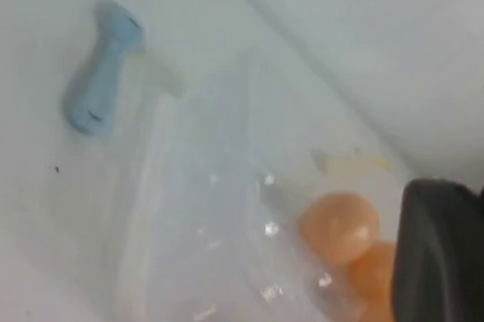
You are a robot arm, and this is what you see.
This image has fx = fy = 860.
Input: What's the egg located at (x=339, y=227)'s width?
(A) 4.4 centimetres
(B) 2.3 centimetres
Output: (A)
